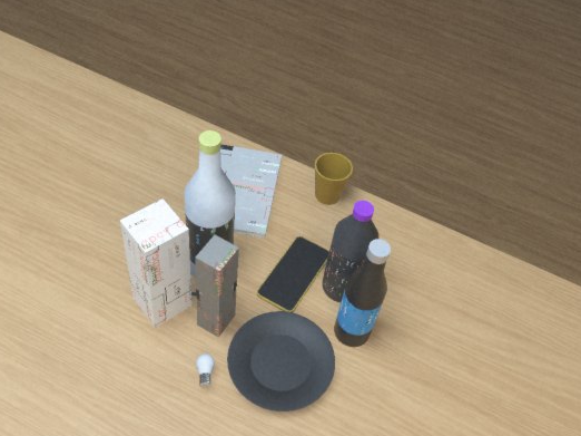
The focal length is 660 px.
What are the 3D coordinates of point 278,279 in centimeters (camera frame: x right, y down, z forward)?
(-2.0, 10.3, 111.4)

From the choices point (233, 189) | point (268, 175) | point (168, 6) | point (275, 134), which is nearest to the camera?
point (233, 189)

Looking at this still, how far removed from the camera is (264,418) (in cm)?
97.3

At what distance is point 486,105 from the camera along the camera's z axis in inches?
102.48

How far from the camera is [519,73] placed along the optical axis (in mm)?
2754

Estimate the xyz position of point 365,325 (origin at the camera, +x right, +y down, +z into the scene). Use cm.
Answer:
(11.4, 16.3, 100.3)

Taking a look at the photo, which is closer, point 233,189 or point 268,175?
point 233,189

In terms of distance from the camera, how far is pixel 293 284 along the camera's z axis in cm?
111.0

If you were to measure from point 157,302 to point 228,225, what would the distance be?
0.156 metres

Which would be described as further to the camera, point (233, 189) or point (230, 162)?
point (230, 162)

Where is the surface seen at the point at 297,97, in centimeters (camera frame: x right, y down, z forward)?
(2.8, -46.3, 252.4)

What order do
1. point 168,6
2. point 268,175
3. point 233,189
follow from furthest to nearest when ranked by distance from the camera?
1. point 168,6
2. point 268,175
3. point 233,189

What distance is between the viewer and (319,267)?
1137mm

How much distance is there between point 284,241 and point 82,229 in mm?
350

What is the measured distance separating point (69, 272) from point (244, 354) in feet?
1.062

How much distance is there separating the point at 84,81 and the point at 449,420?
3.191 feet

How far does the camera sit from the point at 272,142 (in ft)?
7.752

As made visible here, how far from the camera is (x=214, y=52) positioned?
104.00 inches

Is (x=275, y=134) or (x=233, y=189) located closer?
(x=233, y=189)

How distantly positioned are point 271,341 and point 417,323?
24.8 cm

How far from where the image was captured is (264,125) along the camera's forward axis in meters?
2.412

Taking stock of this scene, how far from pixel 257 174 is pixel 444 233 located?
1.207 feet

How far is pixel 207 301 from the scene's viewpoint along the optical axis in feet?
3.214
